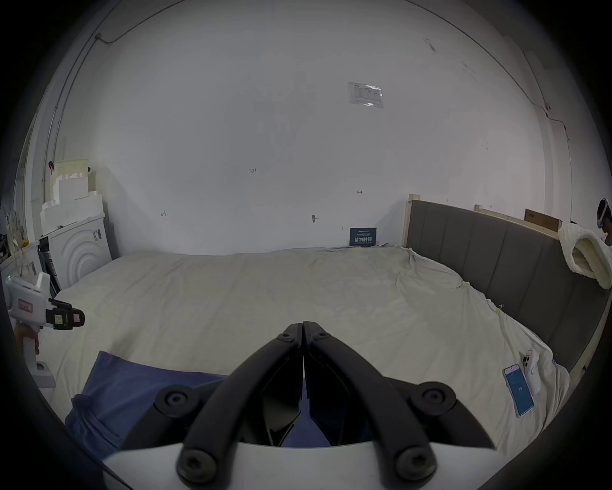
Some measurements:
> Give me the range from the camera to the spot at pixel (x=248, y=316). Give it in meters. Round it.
0.48 meters.
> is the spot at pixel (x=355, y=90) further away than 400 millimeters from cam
Yes.
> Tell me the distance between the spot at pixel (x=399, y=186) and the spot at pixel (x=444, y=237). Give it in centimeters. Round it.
48 centimeters.
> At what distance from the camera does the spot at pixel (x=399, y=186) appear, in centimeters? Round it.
101 centimeters.
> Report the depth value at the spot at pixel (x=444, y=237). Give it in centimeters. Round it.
68 centimeters.
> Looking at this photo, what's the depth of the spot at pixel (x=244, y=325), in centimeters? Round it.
44 centimeters.
